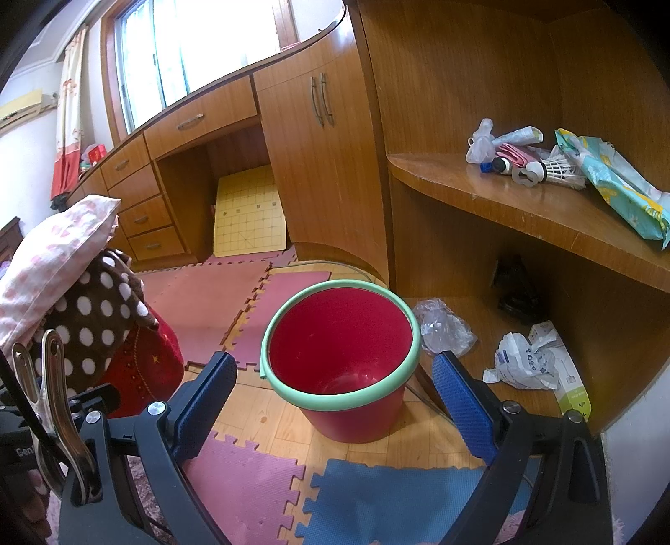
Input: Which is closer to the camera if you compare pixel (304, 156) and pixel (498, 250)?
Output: Pixel (498, 250)
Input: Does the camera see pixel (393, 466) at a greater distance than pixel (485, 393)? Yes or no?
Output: Yes
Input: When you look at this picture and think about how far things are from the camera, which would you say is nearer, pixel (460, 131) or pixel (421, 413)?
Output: Pixel (460, 131)
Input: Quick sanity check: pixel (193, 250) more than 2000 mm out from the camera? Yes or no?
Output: No
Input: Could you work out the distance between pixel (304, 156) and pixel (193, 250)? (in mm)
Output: ~788 mm
